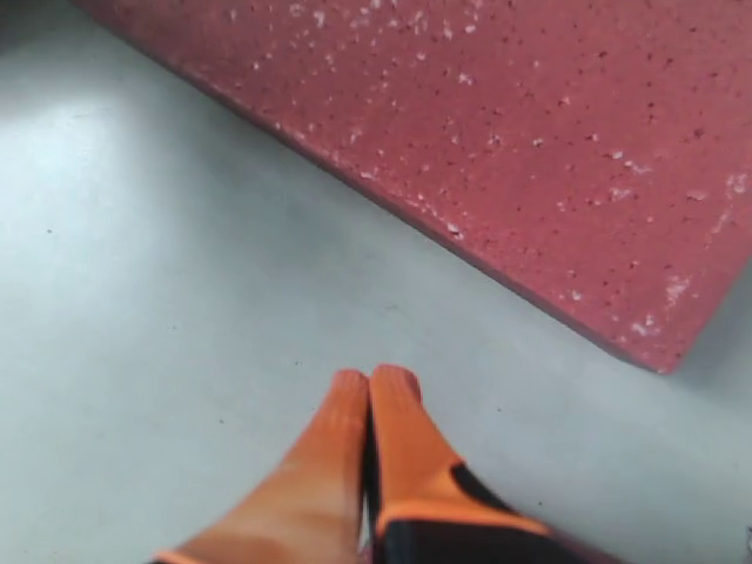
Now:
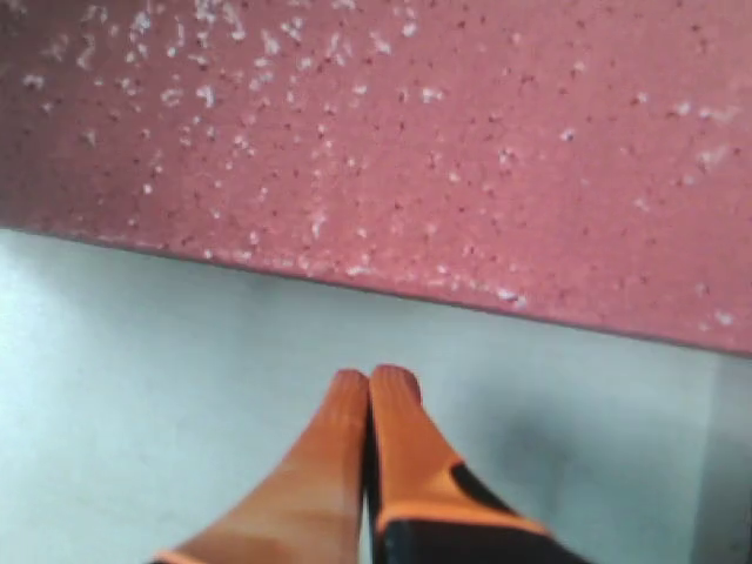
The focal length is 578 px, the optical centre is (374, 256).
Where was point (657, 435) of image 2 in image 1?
out of view
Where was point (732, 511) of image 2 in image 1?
out of view
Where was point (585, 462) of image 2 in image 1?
out of view
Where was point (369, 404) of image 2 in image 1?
on the gripper
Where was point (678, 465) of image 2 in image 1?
out of view
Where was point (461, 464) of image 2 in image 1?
on the gripper
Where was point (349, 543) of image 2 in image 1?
on the gripper
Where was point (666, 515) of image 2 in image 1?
out of view
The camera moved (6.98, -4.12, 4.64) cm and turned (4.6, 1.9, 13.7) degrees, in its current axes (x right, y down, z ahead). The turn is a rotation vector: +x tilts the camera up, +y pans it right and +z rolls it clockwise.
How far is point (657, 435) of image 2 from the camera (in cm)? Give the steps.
Same point in image 1: out of view, so can't triangulate
Estimated depth ≈ 15.0 cm
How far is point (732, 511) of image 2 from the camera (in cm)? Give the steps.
Same point in image 1: out of view, so can't triangulate
Estimated depth ≈ 14.5 cm
